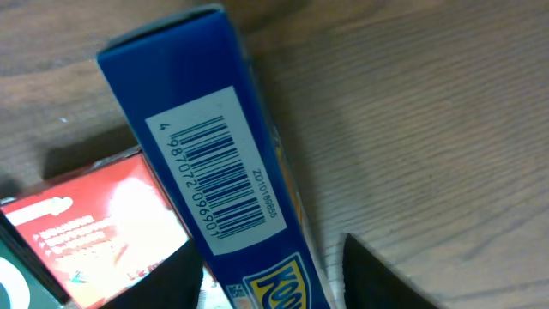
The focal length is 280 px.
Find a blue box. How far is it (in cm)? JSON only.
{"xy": [174, 65], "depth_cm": 5.2}
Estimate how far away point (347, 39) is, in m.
0.15
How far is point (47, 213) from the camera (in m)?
0.13
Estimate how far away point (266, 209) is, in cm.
6.3
